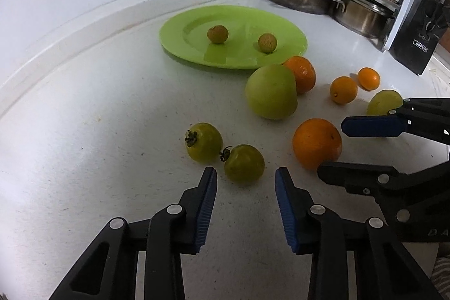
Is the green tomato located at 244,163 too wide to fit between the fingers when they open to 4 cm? no
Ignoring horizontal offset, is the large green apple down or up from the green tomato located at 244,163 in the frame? up
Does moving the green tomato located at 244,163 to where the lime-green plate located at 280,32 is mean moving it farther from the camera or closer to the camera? farther
